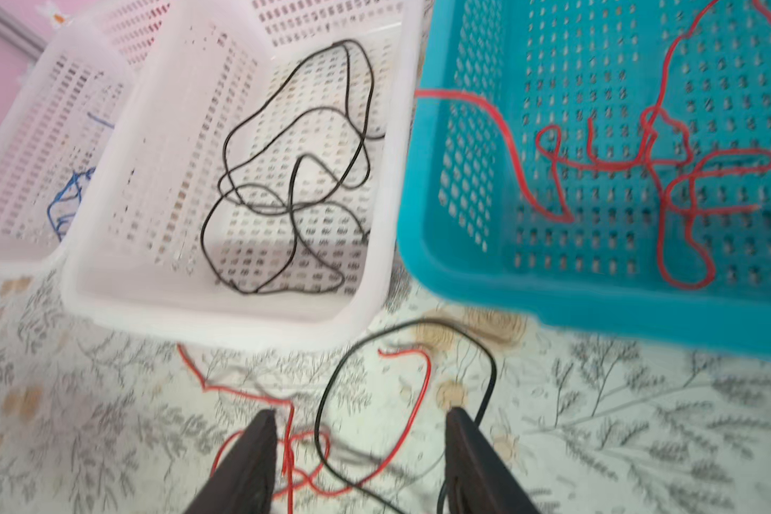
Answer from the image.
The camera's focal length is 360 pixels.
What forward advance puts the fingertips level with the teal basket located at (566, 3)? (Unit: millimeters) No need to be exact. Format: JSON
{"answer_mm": 290}
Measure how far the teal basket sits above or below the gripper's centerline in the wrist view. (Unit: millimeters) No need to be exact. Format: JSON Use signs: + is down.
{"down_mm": -112}
